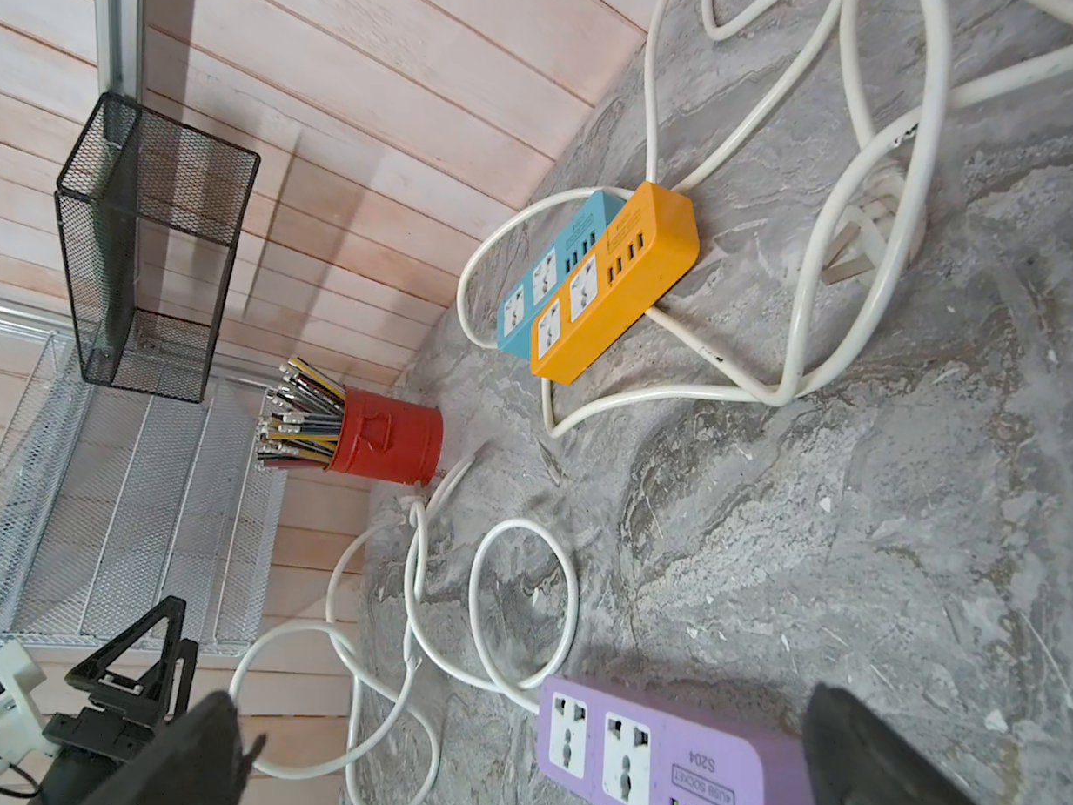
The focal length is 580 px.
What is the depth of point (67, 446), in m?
0.705
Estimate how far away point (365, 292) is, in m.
0.807
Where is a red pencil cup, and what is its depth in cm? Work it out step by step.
Position in the image: (393, 433)
Edges: (341, 428), (439, 451)
Span in the image = √((439 − 341)² + (451 − 428)²) = 101 px
Physical span ≈ 10.9 cm
Depth = focal length × physical span ÷ span in the image = 580 × 10.9 ÷ 101 = 62.6 cm
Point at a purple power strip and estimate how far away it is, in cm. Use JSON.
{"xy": [695, 778], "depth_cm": 24.6}
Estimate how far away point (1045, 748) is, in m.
0.175
